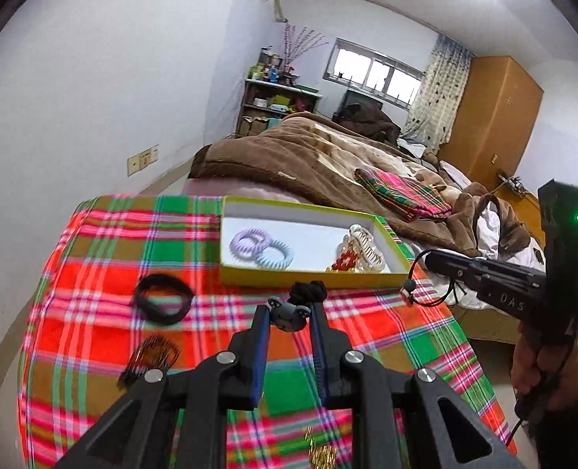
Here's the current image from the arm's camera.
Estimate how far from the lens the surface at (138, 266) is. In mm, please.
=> 246 millimeters.
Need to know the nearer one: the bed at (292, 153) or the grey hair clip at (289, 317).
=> The grey hair clip.
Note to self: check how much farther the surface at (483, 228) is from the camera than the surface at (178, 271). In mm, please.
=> 485 millimeters.
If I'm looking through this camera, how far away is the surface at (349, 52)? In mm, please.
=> 2012 millimeters.
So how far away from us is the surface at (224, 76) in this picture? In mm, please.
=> 1516 millimeters.
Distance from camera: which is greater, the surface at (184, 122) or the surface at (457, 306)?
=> The surface at (184, 122).
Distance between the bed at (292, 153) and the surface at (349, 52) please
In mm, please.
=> 2332 millimeters.
